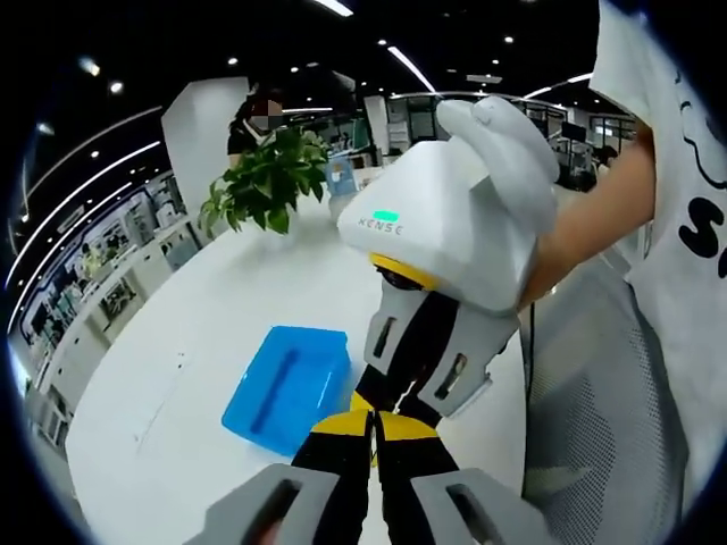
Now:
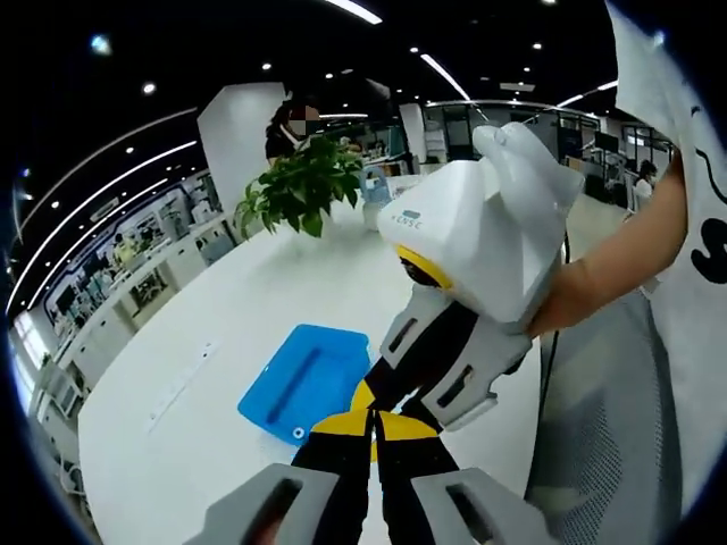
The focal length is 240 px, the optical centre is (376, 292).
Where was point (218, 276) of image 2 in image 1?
[186, 281]
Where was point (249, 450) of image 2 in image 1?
[235, 463]
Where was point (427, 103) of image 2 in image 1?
[392, 96]
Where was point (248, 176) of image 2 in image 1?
[211, 175]
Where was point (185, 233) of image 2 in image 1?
[150, 238]
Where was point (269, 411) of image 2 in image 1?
[253, 421]
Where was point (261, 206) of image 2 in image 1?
[226, 204]
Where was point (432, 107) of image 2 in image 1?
[396, 99]
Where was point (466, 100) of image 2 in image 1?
[431, 92]
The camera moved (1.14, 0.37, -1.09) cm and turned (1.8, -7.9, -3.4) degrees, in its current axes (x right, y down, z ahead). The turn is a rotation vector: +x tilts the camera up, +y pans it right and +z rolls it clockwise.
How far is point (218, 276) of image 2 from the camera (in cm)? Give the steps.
Match in image 1: (186, 281)
Lens distortion: too large to triangulate
Depth by eye ~ 74.8 cm
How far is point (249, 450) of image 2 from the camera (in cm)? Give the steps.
Match in image 1: (235, 463)
Lens distortion: too large to triangulate
Depth by eye ~ 24.0 cm
